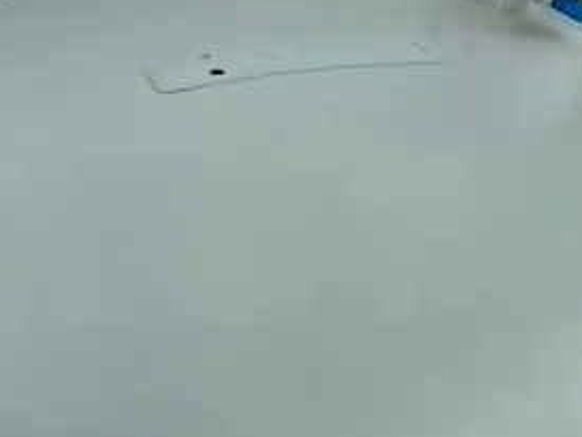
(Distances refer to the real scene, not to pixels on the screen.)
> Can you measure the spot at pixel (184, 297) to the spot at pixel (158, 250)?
The straight-line distance between the spot at pixel (184, 297) and the spot at pixel (158, 250) is 2.8 cm.
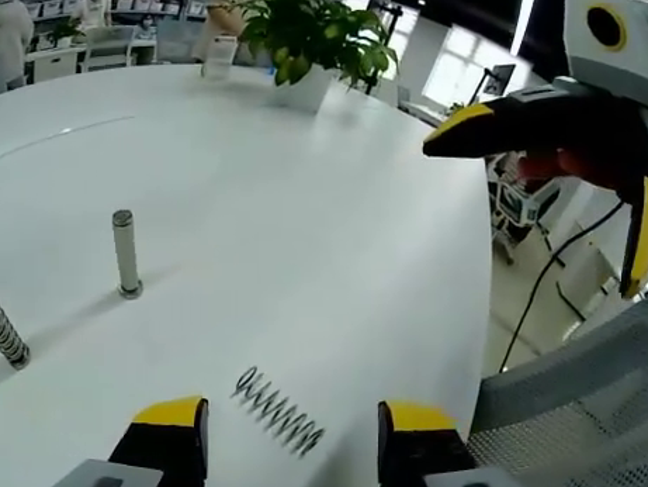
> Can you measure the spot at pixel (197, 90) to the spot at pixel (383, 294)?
The straight-line distance between the spot at pixel (197, 90) and the spot at pixel (383, 294) is 64.4 cm.
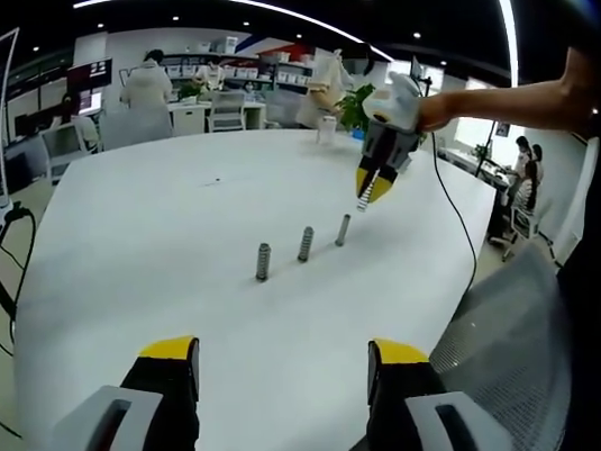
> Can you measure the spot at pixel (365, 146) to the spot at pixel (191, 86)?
The straight-line distance between the spot at pixel (365, 146) and the spot at pixel (191, 86) is 354.1 cm.
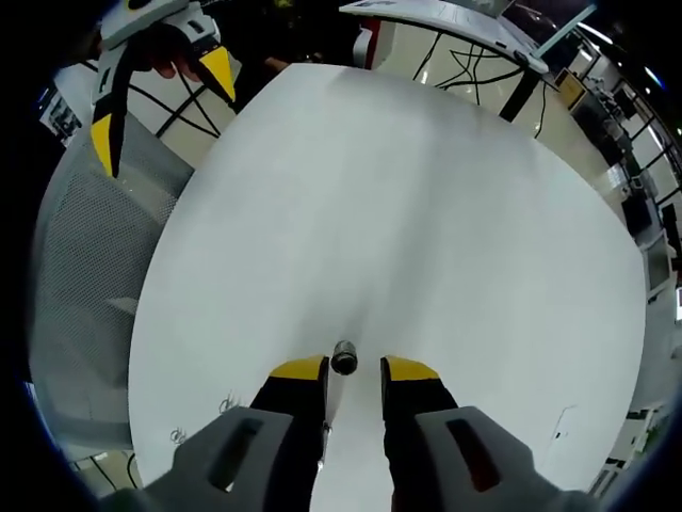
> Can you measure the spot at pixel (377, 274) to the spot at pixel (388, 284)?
The straight-line distance between the spot at pixel (377, 274) and the spot at pixel (388, 284) is 1.2 cm.
